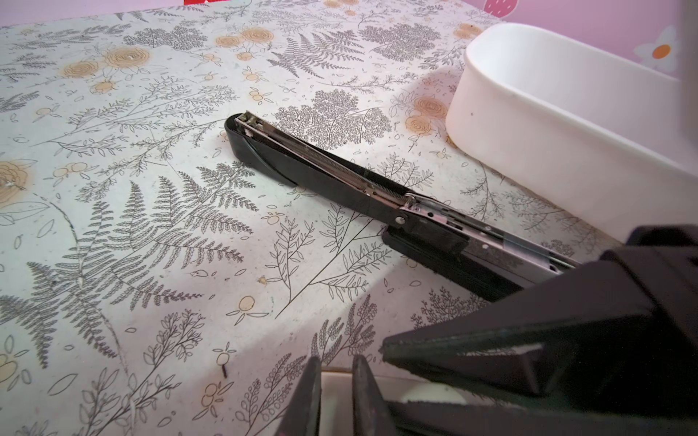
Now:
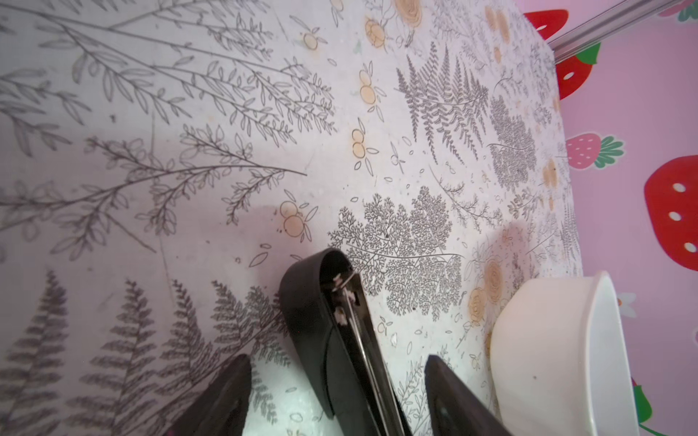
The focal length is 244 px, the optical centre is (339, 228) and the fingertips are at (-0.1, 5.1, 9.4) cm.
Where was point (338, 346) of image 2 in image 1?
[262, 147]
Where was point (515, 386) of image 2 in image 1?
[481, 144]
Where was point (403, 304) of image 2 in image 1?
[333, 144]
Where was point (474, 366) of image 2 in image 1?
[441, 157]
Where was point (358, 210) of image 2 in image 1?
[270, 117]
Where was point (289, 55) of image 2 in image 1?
[199, 86]
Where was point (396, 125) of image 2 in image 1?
[279, 78]
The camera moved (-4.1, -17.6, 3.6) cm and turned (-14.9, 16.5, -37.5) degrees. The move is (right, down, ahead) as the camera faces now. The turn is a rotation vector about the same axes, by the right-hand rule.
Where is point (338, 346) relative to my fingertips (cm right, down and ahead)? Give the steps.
Match in image 1: (262, 147)
Lens distortion: small
Without the rotation = (262, 147) rotated by (14.9, -16.5, 37.5) degrees = (273, -11)
Shift in y = -11 − 346 = -357 px
Pixels from centre = -11 − 228 = -239 px
Depth = (focal length × move down − pixels from centre × move ahead) ÷ shift = (244 × (-17.6) − (-239) × 3.6) ÷ (-357) = (-4294.4 − (-860.4)) ÷ (-357) = -3434 ÷ (-357) = 9.6 cm
Right of the camera ≈ 0.0 cm
Down from the camera ≈ 4.3 cm
From the fingertips = (right, down, depth) − fingertips = (0.0, 4.3, 9.6) − (-0.1, 5.1, 9.4) = (0.1, -0.8, 0.2) cm
If I closed now, would that point be between the fingertips? maybe
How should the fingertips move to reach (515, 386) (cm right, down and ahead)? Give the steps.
Match in image 1: (481, 144)
Lens distortion: small
Without the rotation = (481, 144) rotated by (14.9, -16.5, 37.5) degrees = (447, 168)
Shift in y = 168 − 386 = -218 px
Pixels from centre = 168 − 228 = -60 px
Depth = (focal length × move down − pixels from centre × move ahead) ÷ shift = (244 × (-17.6) − (-60) × 3.6) ÷ (-218) = (-4294.4 − (-216)) ÷ (-218) = -4078.4 ÷ (-218) = 18.7 cm
Right of the camera ≈ 13.6 cm
Down from the camera ≈ 11.4 cm
From the fingertips = (right, down, depth) − fingertips = (13.6, 11.4, 18.7) − (-0.1, 5.1, 9.4) = (13.7, 6.3, 9.3) cm
If I closed now, would that point be between the fingertips? no
